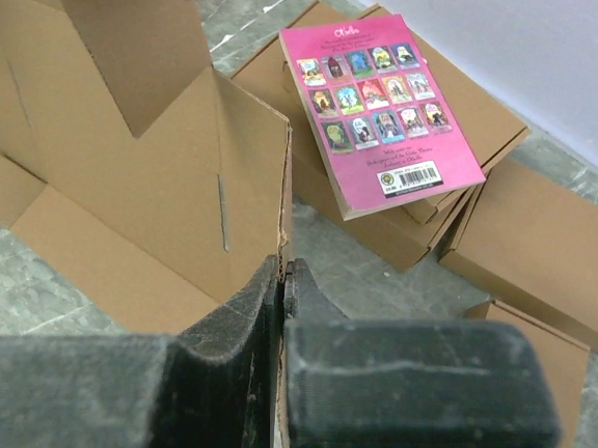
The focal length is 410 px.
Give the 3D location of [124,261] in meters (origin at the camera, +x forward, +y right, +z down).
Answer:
(0.377, -0.161, 0.035)

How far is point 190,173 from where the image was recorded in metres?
0.250

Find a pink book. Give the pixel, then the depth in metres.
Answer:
(378, 104), 0.362 metres

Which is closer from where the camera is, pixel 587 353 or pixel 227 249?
pixel 227 249

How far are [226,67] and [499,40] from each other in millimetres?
326

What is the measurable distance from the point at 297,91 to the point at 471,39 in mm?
258

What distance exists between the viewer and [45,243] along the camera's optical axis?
390mm

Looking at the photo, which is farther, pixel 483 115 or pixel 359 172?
pixel 483 115

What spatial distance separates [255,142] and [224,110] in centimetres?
2.2

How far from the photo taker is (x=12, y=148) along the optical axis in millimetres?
379

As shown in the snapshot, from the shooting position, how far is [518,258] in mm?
391

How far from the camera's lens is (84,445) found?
28mm

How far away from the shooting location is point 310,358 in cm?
3.2

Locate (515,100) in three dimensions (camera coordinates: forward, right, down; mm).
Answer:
(509, 275, -158)

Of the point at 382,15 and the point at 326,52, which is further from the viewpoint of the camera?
the point at 382,15

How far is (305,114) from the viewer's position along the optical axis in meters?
0.398

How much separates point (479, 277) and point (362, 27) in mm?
272

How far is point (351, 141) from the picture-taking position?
347 mm
